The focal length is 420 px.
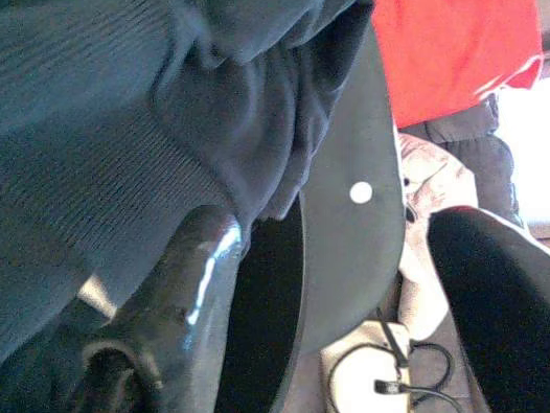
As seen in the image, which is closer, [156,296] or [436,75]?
[156,296]

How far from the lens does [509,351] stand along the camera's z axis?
7.3cm

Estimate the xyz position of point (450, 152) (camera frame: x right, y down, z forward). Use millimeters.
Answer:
(418, -131, 1013)

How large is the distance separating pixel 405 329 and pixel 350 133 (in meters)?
0.641

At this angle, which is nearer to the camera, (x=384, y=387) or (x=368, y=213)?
(x=368, y=213)

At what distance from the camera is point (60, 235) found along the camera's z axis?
93mm

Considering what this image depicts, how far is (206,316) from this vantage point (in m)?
0.068

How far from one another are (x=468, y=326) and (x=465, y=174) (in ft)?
2.903

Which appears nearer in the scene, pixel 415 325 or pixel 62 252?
pixel 62 252

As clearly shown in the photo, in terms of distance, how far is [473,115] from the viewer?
3.246 ft

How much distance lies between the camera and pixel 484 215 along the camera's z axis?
0.294 feet

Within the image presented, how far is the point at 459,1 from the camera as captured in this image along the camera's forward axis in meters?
0.849

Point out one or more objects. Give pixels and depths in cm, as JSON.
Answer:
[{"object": "ribbed dark fabric", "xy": [91, 140], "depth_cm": 9.8}]

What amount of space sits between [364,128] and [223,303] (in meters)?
0.381

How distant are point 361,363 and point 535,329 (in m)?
0.874

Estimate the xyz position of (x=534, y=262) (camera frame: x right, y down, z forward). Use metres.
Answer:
(0.044, 0.010, 0.073)

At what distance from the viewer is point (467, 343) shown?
86 mm

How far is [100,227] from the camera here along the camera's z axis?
0.327 feet
